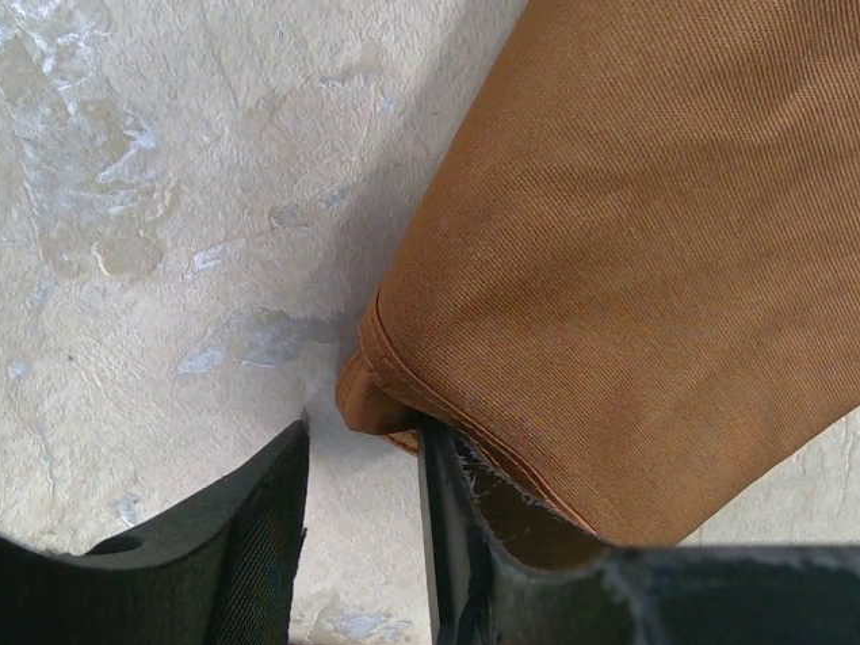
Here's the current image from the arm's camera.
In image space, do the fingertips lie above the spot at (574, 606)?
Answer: Yes.
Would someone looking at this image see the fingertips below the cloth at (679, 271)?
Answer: Yes.
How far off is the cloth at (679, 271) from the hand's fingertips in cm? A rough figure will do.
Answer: It measures 8 cm.
